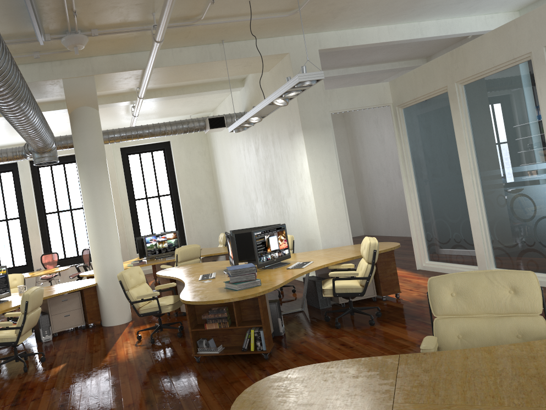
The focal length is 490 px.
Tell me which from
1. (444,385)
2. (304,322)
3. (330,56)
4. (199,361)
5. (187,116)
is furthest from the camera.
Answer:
(187,116)

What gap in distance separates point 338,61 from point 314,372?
9656 millimetres

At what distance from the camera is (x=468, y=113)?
25.8 feet

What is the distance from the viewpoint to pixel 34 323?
19.8 feet

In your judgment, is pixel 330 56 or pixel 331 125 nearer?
pixel 331 125

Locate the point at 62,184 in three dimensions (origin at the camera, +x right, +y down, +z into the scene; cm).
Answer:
(-903, -89, 1987)

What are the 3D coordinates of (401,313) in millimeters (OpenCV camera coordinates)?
(1568, 1360, 6563)

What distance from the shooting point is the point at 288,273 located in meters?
6.13

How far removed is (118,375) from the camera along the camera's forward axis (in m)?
5.25

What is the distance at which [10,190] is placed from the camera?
60.8 feet

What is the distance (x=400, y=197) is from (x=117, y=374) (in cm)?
1103

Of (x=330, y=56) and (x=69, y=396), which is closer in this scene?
(x=69, y=396)

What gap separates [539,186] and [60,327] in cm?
716

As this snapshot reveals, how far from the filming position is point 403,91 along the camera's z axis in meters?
9.03

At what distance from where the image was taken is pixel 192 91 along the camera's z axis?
10834mm

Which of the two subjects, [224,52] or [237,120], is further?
[224,52]

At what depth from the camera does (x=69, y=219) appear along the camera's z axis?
19.9 m

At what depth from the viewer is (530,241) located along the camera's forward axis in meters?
7.27

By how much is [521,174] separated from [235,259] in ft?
12.9

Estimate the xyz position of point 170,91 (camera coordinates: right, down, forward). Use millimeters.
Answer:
(-2258, -2532, 10661)

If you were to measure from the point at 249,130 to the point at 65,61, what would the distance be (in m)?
4.86

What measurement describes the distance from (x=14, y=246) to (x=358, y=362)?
1912cm

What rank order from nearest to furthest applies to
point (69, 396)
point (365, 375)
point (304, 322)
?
point (365, 375)
point (69, 396)
point (304, 322)
